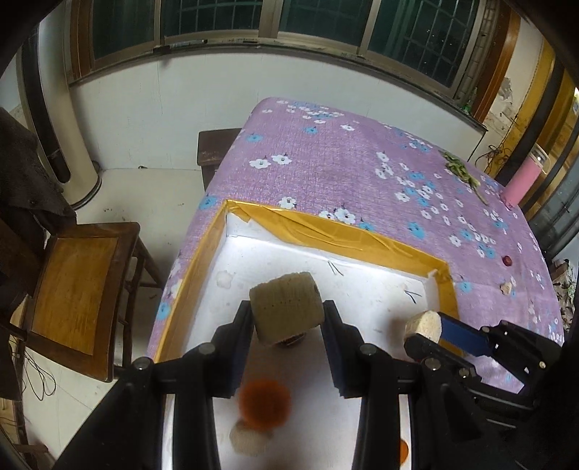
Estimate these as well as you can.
Along the camera's viewing axis, the tan chunk at pixel [286, 307] is 9 cm out.
Point [189, 234] lies at roughly 20 cm from the camera.
Relative to the camera, point [248, 93] sits at a depth of 92 cm.
Point [397, 160] is at a depth of 35 cm.
Measured from the camera, point [233, 113] is 102 cm away.
The distance between the camera and point [413, 85] comes out to 76 cm.
The distance between the lens and point [232, 346] is 8 cm.
The estimated distance from point [413, 85] to the tan chunk at pixel [286, 307] is 127 cm.
